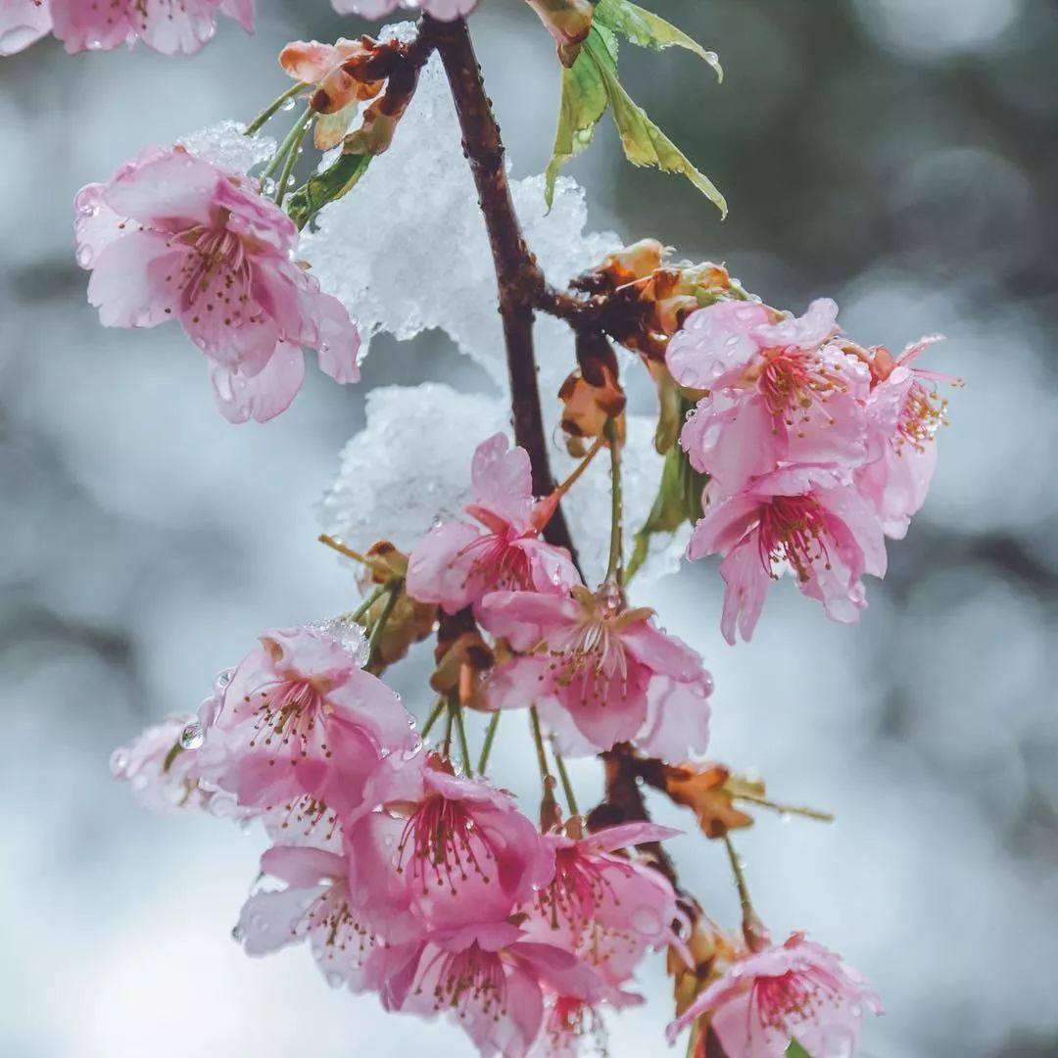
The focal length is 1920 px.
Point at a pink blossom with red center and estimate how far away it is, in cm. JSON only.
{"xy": [213, 276], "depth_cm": 21.1}
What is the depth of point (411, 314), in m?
0.257
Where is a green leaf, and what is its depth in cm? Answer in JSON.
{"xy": [629, 117], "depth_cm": 22.3}
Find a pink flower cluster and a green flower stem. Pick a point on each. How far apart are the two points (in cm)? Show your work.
Pink flower cluster: at (800, 452), depth ≈ 20.9 cm
Green flower stem: at (616, 507), depth ≈ 22.7 cm
Difference across the image ≈ 2.0 cm
Depth difference = 22.7 - 20.9 = 1.8 cm
Distance = √(difference across the image² + depth difference²) = √(2.0² + 1.8²) = 2.7 cm
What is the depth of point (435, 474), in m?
0.265
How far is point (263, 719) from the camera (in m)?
0.213
